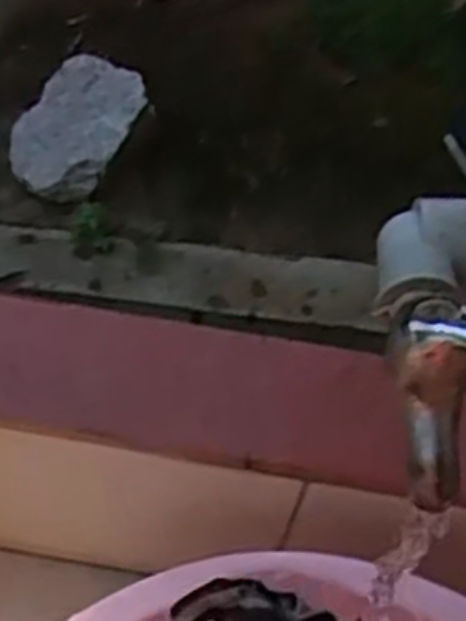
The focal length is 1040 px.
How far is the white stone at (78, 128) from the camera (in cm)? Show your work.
Endpoints: (111, 62), (30, 193)
Physical size ≈ 23.4 cm
Apparent size = √((111 - 30)² + (193 - 62)²) = 154 px
Depth = focal length × physical size / apparent size = 1040 × 23.4 / 154 = 158.0 cm
